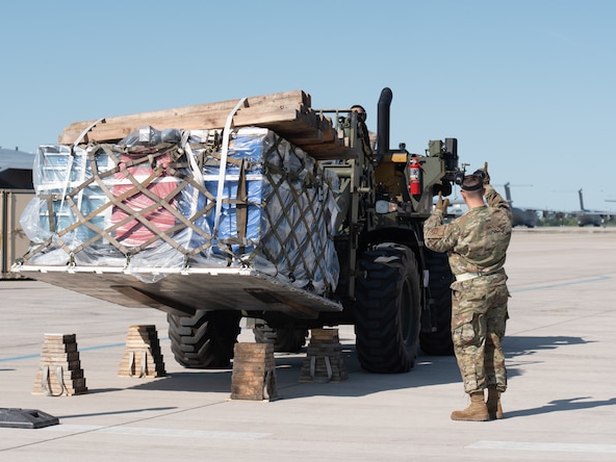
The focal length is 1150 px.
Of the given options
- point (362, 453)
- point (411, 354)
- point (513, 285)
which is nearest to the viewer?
point (362, 453)

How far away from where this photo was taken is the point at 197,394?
417 inches

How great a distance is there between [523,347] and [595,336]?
1699mm

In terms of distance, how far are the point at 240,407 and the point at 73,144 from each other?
2753mm

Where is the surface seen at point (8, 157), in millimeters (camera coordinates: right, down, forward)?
(-12254, -3007, 47500)

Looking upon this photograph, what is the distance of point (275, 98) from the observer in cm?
999

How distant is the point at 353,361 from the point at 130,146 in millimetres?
4791

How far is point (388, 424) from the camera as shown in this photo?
8883 millimetres

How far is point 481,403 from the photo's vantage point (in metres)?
8.95

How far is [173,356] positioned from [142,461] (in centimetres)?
696

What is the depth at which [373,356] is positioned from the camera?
11868 millimetres

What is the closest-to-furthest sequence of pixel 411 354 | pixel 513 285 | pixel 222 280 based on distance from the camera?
1. pixel 222 280
2. pixel 411 354
3. pixel 513 285

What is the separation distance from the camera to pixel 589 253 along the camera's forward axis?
5250cm

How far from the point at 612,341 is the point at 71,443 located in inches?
366

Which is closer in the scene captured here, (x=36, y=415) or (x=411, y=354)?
(x=36, y=415)

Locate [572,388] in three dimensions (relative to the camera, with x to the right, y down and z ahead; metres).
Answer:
(2.53, 1.51, 10.91)

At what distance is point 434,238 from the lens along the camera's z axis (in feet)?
30.6

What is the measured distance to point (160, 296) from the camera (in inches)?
422

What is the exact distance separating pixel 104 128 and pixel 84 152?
0.95 feet

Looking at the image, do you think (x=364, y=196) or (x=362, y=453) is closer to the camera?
(x=362, y=453)

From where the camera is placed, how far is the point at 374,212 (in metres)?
12.7

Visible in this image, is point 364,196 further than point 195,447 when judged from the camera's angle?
Yes

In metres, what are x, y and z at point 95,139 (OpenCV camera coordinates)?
(-1.87, -0.80, 10.18)
